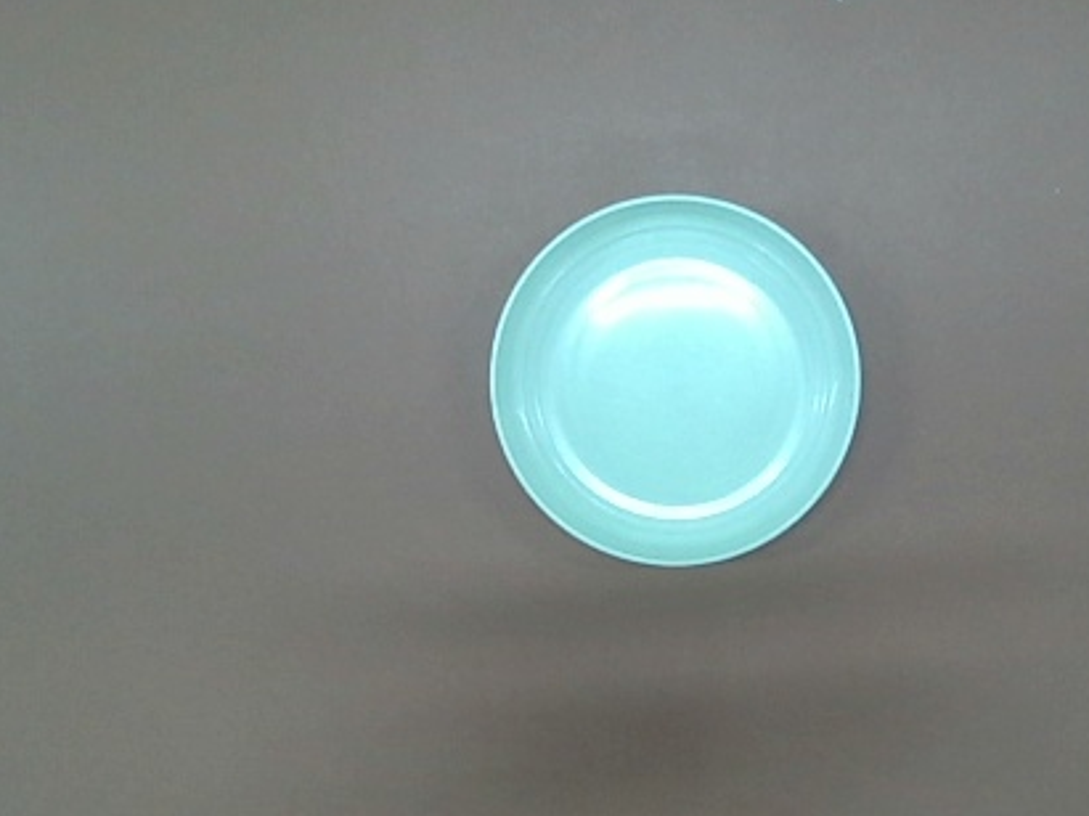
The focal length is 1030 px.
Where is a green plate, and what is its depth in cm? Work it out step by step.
Position in the image: (676, 372)
Edges: (491, 381), (859, 381)
Size in the image = 859 - 491 = 368 px
Actual size ≈ 19.7 cm
Distance = focal length · actual size / size in the image = 1030 · 19.7 / 368 = 55.1 cm
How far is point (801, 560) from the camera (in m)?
0.581
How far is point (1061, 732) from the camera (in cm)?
58.8
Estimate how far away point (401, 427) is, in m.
0.577
